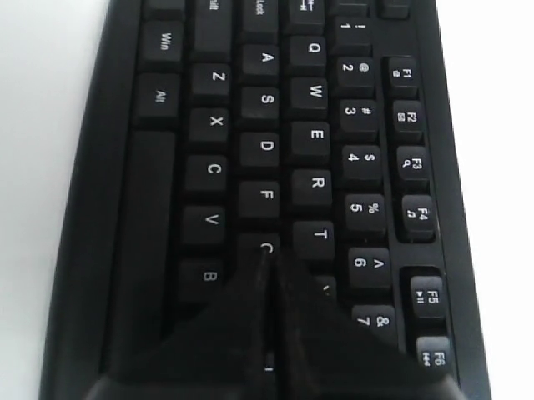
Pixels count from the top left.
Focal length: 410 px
The left/right gap between the gripper fingers and the key at (156, 108) measures 42 millimeters left.
By my estimate, the keyboard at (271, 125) is 156 millimeters from the camera.
Projected onto the approach axis, the distance from the fingertips to the key at (156, 108) comes to 54 millimeters.
